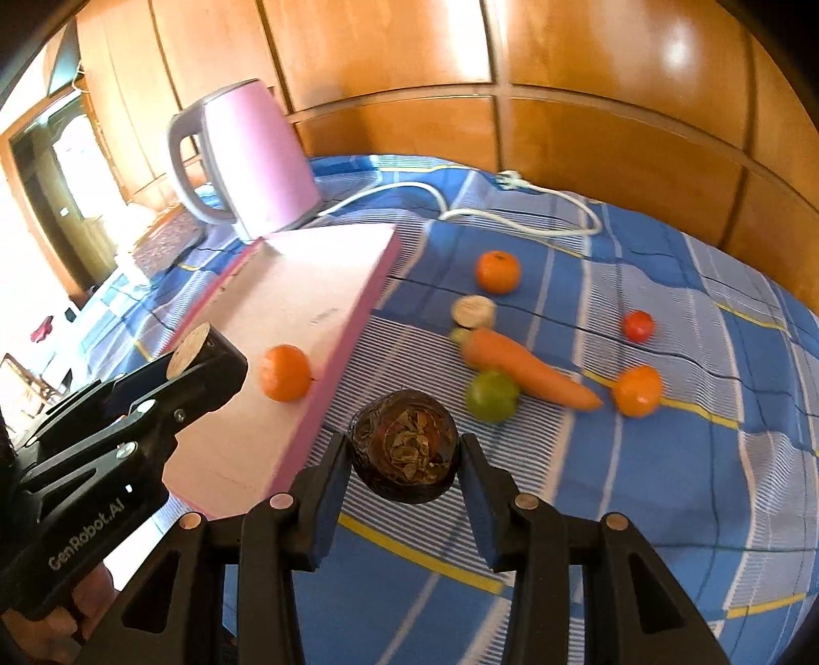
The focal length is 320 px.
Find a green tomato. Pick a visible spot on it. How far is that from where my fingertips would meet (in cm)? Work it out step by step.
Where the fingertips would meet: pixel (405, 444), depth ≈ 12.9 cm
Green tomato: pixel (493, 393), depth ≈ 17.7 cm
Ahead = object depth - fingertip depth = 17.7 - 12.9 = 4.8 cm
Right of the fingertips ≈ 5.1 cm
Down from the fingertips ≈ -1.6 cm
Straight-line distance = sqrt(ahead^2 + right^2 + down^2) = sqrt(4.8^2 + 5.1^2 + (-1.6)^2) = 7.2 cm
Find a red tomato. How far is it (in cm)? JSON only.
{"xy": [638, 324], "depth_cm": 19.9}
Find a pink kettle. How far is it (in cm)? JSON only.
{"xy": [254, 162], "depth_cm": 31.5}
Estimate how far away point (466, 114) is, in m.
0.349
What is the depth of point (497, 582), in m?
0.127
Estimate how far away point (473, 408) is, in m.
0.183
